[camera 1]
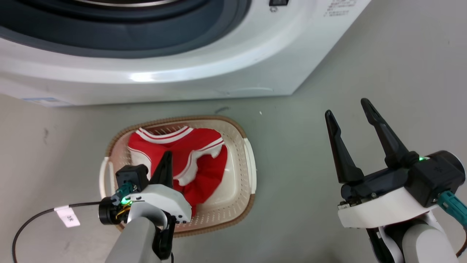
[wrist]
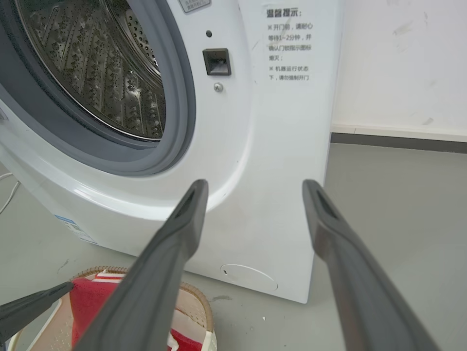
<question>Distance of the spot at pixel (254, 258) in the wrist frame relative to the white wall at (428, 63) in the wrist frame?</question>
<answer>about 0.701 metres</answer>
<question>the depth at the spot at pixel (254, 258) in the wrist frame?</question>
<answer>about 0.392 metres</answer>
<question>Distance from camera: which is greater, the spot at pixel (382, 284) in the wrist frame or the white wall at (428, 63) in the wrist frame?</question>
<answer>the white wall at (428, 63) in the wrist frame</answer>
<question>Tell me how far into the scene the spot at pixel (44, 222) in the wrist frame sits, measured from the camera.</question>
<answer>about 0.813 metres</answer>
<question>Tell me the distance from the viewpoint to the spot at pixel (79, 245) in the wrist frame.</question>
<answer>about 0.713 metres</answer>
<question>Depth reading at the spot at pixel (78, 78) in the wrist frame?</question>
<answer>about 0.555 metres</answer>
